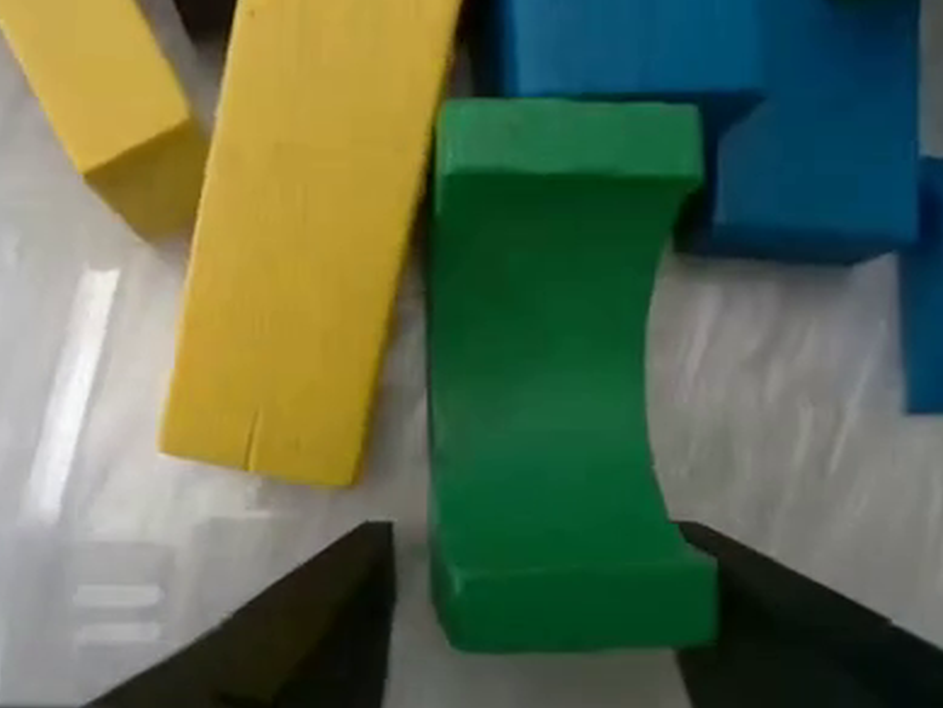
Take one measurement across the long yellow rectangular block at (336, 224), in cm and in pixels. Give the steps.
True span ≈ 2.3 cm
Endpoints: (201, 199), (411, 238)
Span in the image = √((411 - 201)² + (238 - 199)²) = 214 px
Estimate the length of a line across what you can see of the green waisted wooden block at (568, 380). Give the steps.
True span ≈ 5.4 cm
Endpoints: (561, 99), (576, 649)
Span in the image = √((576 - 561)² + (649 - 99)²) = 550 px
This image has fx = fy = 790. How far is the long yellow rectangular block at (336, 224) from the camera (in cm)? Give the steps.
Depth = focal length × true span / span in the image = 790 × 2.3 / 214 = 8.5 cm
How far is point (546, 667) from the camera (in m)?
0.113
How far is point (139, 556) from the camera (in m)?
0.108
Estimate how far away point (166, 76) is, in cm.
8.3
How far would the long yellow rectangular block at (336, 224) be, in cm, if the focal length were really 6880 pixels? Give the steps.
Depth = focal length × true span / span in the image = 6880 × 2.3 / 214 = 73.9 cm
